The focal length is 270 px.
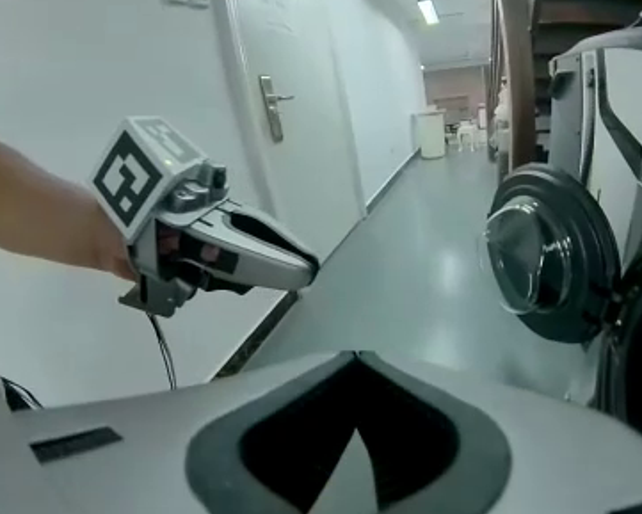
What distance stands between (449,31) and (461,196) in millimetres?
3080

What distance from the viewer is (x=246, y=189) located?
46.09 inches

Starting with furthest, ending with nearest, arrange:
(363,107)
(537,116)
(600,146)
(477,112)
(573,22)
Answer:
(477,112), (363,107), (537,116), (573,22), (600,146)

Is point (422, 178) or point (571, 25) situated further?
point (422, 178)

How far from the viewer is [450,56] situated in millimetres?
3199

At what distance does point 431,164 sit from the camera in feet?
11.407

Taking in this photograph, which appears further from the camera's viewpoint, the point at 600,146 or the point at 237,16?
the point at 237,16

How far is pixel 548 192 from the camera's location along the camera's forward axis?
471 millimetres

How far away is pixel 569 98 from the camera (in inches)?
22.91

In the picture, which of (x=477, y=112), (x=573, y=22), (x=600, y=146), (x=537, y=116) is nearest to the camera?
(x=600, y=146)

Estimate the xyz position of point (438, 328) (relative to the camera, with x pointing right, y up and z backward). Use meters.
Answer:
(0.502, -0.322, -1.086)

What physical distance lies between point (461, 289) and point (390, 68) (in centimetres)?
301.2

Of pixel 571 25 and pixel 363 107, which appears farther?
pixel 363 107

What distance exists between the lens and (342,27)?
175.1cm

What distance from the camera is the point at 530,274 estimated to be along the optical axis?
0.504m

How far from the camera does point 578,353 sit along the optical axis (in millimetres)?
706

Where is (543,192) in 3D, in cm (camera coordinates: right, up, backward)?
(52.3, 14.1, -48.8)

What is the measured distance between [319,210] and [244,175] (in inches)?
24.87

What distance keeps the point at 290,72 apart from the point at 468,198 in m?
1.859

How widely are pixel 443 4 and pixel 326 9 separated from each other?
279.9 cm

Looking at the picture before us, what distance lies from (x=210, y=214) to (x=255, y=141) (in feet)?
3.566

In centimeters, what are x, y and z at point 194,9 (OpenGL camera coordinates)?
(-54.6, 94.7, -76.5)

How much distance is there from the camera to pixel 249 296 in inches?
47.96
